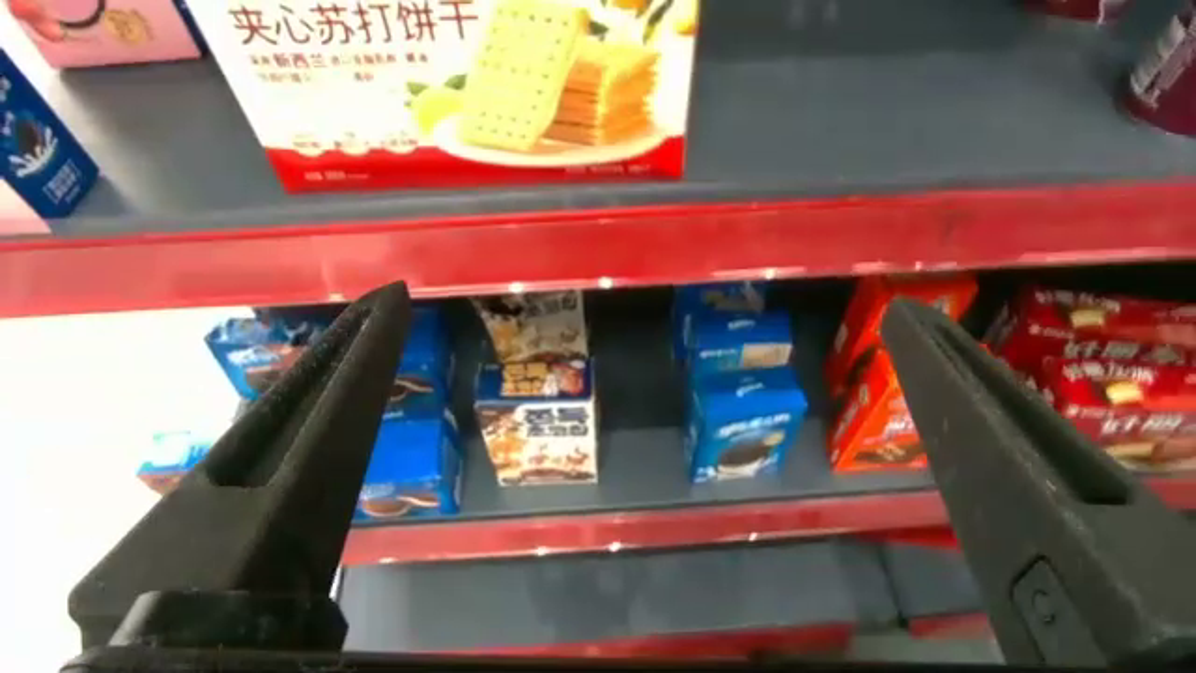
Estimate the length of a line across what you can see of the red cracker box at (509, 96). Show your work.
True span ≈ 20.5 cm
Edges: (238, 96), (688, 96)
Span in pixels = 688 - 238 = 450 px
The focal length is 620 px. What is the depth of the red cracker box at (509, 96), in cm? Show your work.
Distance = focal length × true span / span in pixels = 620 × 20.5 / 450 = 28.2 cm
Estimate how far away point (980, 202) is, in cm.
31.1
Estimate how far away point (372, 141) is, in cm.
29.5
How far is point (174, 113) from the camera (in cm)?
36.5
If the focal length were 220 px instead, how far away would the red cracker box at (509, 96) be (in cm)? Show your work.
Distance = focal length × true span / span in pixels = 220 × 20.5 / 450 = 10.0 cm
